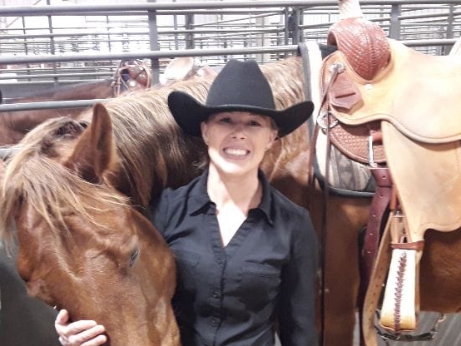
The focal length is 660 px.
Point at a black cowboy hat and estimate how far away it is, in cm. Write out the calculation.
Pixel: (239, 98)
Endpoints: (167, 100), (314, 105)
Size in the image = sqrt((314 - 167)^2 + (105 - 100)^2) = 147 px
Actual size ≈ 30.7 cm
Distance = focal length * actual size / size in the image = 660 * 30.7 / 147 = 137.8 cm
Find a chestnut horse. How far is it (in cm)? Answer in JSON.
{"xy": [96, 267], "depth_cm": 127.8}
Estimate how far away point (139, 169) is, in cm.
146.5
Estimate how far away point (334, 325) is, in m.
1.720
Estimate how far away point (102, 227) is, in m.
1.287
